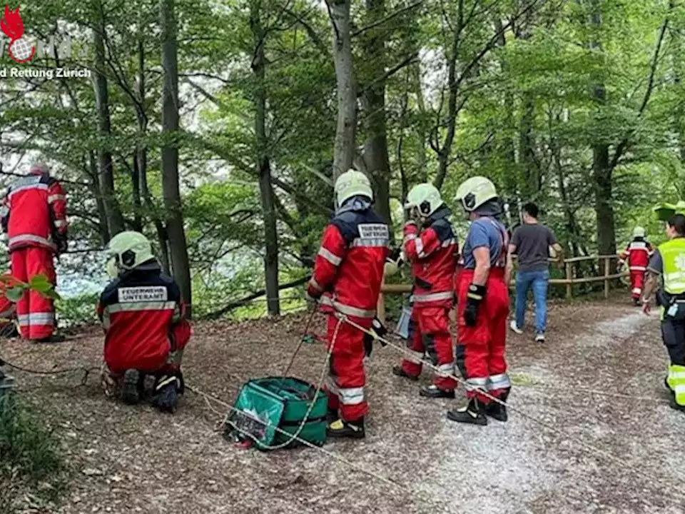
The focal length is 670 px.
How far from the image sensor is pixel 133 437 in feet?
14.6

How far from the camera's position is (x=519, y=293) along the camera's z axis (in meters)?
9.43

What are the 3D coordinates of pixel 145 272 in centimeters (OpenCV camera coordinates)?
(-144, 11, 502)

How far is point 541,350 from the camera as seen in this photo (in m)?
8.51

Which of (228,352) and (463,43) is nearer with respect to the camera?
(228,352)

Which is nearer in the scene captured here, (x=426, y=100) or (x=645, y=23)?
(x=426, y=100)

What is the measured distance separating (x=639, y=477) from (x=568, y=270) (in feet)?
33.9

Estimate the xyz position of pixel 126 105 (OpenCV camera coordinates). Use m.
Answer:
(-3.42, -2.41, 10.88)

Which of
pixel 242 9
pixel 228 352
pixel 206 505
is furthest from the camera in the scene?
pixel 242 9

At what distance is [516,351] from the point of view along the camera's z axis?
330 inches

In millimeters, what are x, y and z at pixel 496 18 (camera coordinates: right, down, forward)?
(2367, -3644, 10213)

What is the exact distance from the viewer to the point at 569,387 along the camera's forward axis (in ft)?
22.1

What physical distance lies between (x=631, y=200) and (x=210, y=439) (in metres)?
15.8

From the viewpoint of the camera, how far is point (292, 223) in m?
13.5

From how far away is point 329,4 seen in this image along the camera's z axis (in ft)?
24.3

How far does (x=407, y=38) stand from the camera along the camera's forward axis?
9.50m

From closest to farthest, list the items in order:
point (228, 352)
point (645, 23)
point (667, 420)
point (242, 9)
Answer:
point (667, 420), point (228, 352), point (242, 9), point (645, 23)

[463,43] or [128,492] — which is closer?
[128,492]

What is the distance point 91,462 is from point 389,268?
10.4ft

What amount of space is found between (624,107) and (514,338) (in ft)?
28.5

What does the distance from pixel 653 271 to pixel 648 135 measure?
398 inches

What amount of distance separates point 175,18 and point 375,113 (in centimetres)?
309

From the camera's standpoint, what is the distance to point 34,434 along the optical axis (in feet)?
12.2
